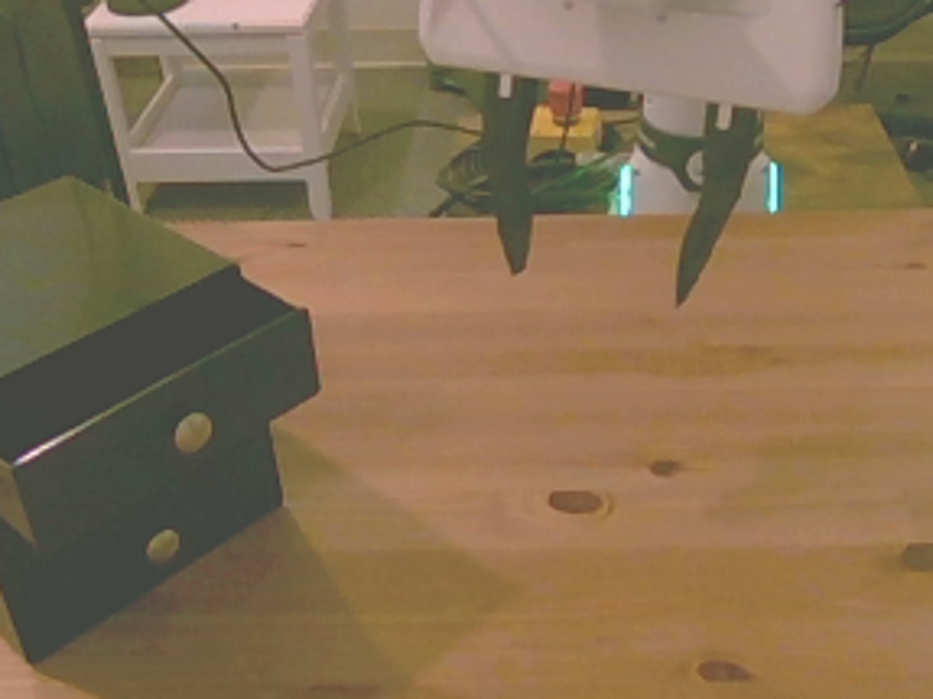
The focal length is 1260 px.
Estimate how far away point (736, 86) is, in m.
0.566
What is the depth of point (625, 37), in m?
0.580
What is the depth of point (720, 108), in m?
0.579
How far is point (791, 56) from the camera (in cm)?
55.3
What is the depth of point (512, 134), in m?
0.624
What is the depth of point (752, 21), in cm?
55.6
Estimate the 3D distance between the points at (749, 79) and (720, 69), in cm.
1.4
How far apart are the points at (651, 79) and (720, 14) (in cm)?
4.3
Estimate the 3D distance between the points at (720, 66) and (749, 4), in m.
0.029
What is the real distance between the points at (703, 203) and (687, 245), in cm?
2.2
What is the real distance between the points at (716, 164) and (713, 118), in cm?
2.1
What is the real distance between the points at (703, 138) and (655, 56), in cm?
4.4
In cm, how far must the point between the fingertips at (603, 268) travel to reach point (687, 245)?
5.1
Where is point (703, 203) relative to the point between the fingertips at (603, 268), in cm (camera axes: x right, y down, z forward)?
4.5, -2.9, -4.2
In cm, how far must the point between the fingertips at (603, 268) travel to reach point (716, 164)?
8.4
